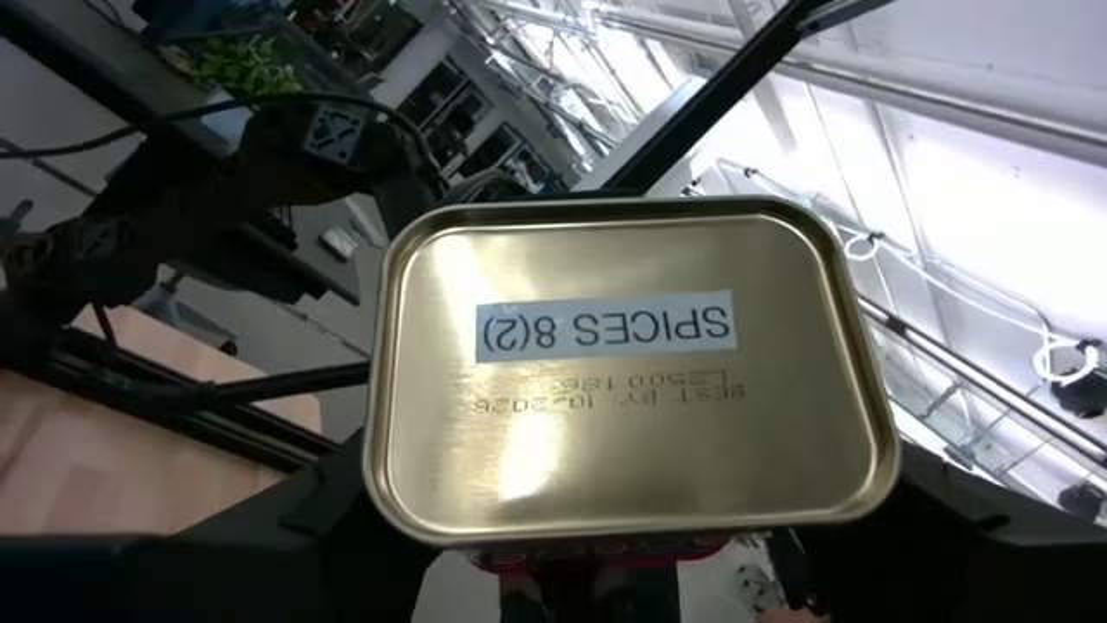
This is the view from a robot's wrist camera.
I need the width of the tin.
4.3 centimeters wide.
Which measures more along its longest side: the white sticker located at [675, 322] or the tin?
The bigger one is the tin.
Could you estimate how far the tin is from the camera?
The depth is 6.9 centimeters.
